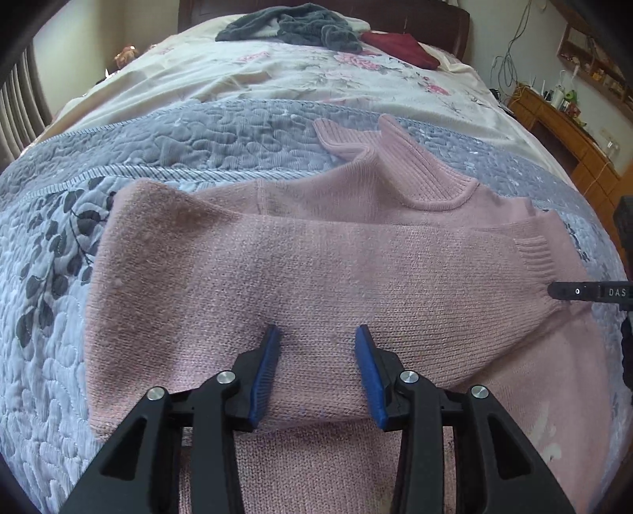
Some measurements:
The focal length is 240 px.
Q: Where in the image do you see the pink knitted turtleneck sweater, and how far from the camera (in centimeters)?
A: 316,276, 13.7 cm
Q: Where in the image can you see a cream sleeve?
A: No cream sleeve visible
